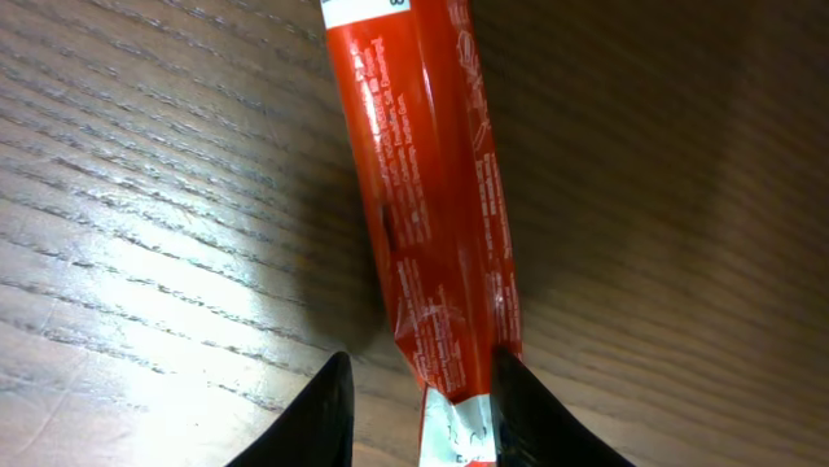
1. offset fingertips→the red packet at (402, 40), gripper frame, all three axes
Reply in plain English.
I'd say 0.1 cm left, 7.1 cm up and 0.8 cm forward.
